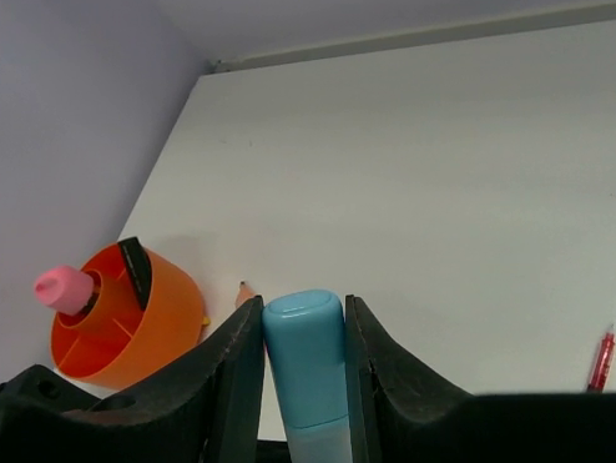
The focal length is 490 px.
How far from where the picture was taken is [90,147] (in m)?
0.70

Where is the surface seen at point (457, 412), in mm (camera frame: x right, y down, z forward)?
(11, 13, 35)

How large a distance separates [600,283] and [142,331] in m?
0.39

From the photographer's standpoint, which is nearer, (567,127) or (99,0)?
(567,127)

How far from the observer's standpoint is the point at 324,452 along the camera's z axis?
0.493 ft

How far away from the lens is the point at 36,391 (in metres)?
0.15

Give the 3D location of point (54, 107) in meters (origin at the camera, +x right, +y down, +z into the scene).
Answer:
(-0.332, -0.161, 0.655)

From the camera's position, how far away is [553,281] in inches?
14.88

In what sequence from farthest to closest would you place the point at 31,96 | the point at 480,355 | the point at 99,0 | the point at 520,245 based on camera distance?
the point at 99,0
the point at 31,96
the point at 520,245
the point at 480,355

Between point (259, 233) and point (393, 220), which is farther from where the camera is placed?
point (259, 233)

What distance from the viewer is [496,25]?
1.796ft

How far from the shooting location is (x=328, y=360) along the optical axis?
0.14m

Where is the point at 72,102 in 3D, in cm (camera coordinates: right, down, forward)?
(-31.6, -17.3, 67.4)

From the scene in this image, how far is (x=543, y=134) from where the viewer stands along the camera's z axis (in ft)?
1.45

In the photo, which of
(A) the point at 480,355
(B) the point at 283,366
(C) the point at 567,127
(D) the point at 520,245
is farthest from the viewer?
(C) the point at 567,127

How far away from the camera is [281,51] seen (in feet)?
2.46

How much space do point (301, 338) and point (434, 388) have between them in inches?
2.38

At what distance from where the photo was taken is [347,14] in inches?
25.23

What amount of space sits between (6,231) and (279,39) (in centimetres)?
45.1

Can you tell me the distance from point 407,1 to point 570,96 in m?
0.24

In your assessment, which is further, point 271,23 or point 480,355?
point 271,23

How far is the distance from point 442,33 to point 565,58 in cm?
16.5

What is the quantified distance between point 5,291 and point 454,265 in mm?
546
